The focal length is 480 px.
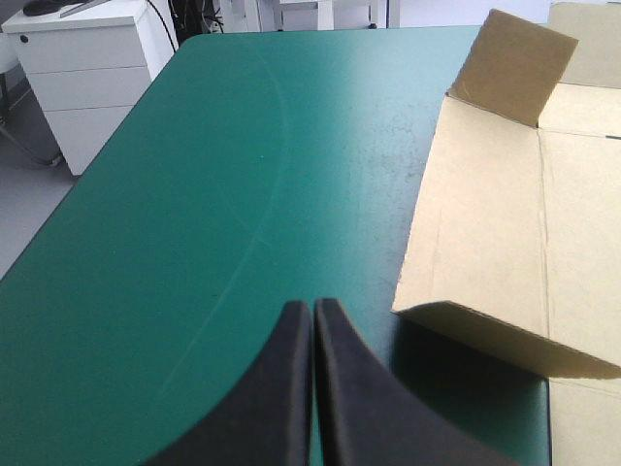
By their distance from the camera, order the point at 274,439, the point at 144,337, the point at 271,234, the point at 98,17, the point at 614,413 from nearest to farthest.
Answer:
the point at 274,439
the point at 614,413
the point at 144,337
the point at 271,234
the point at 98,17

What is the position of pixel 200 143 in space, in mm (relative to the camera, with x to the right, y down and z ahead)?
(-112, -69, 506)

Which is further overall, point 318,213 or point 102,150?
point 102,150

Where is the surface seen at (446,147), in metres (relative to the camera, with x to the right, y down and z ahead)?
(0.102, -0.045, 0.352)

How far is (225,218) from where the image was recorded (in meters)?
0.409

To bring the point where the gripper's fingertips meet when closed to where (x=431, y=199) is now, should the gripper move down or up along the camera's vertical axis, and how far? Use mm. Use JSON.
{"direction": "up", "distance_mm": 37}

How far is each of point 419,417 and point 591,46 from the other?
50.7 centimetres

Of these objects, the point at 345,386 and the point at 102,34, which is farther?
the point at 102,34

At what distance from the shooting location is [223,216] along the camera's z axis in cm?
41.3

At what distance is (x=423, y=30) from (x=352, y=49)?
0.117 metres

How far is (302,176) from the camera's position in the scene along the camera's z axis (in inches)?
17.71

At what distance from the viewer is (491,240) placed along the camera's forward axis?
11.61 inches

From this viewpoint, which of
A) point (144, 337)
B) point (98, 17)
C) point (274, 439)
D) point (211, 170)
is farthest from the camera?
point (98, 17)

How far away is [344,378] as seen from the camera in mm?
81

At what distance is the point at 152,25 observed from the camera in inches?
64.27

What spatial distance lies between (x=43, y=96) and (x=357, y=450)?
1870 mm

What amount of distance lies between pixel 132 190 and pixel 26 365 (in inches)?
7.13

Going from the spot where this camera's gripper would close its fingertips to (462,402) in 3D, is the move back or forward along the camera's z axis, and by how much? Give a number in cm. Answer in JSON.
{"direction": "forward", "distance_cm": 15.5}

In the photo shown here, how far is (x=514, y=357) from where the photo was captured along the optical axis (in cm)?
27.8

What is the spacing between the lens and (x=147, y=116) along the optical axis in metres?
0.556

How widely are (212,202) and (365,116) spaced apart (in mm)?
203

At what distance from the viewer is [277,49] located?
2.244ft

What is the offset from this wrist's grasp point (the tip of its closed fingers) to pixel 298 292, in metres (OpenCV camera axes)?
(-0.008, 0.029, 0.223)

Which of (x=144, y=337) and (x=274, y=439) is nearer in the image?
(x=274, y=439)

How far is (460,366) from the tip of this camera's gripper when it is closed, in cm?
20.5

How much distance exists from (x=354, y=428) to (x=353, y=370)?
1.7 cm

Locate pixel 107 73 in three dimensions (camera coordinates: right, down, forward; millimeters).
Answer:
(-653, -444, 1582)
